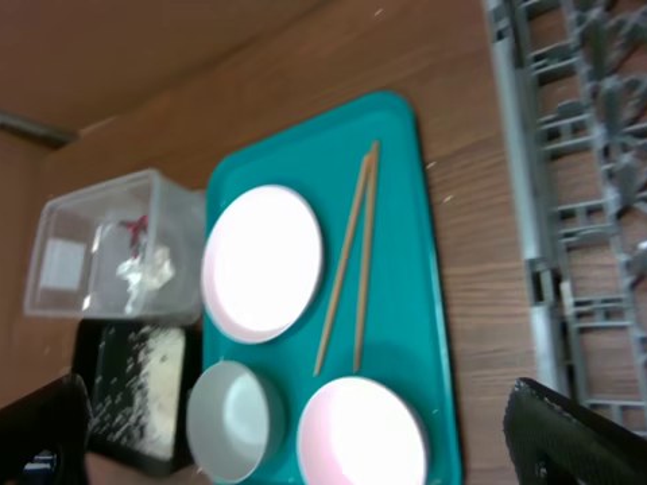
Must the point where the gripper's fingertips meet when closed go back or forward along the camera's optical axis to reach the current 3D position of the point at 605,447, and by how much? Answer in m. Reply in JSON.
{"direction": "back", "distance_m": 0.026}

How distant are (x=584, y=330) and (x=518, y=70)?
19.9 centimetres

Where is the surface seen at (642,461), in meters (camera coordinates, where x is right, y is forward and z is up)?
(0.044, 0.063, -0.030)

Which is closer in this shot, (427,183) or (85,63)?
(427,183)

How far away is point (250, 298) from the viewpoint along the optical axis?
0.524 metres

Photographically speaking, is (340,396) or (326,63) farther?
(326,63)

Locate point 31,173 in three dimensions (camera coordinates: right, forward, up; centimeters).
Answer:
(-70.8, 100.9, 16.8)

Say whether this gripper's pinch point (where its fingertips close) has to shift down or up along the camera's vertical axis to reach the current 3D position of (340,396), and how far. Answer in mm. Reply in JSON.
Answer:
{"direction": "down", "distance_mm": 105}

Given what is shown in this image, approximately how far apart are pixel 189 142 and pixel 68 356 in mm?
445

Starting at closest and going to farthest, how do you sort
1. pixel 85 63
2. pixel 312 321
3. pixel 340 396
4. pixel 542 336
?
pixel 542 336 → pixel 340 396 → pixel 312 321 → pixel 85 63

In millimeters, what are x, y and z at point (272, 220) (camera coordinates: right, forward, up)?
(-62, 527, 27)

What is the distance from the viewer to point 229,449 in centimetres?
48.0

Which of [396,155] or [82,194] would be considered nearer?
[396,155]

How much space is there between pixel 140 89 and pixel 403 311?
0.625 metres

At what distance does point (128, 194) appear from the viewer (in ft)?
1.960

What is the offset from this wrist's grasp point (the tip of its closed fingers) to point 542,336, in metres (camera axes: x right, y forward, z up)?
(0.134, 0.169, -0.021)

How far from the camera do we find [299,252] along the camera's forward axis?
19.47 inches

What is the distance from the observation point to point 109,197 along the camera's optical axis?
61.7 cm

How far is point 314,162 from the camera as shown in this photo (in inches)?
20.34

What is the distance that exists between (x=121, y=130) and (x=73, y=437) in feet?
2.735

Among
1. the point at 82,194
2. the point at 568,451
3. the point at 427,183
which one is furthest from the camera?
the point at 82,194

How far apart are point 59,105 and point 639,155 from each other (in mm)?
921

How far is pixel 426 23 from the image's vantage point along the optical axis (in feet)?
1.563

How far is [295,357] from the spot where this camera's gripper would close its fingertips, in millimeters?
392

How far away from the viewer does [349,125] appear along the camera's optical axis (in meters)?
0.499

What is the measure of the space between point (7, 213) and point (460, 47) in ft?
3.326

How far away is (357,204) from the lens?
1.533ft
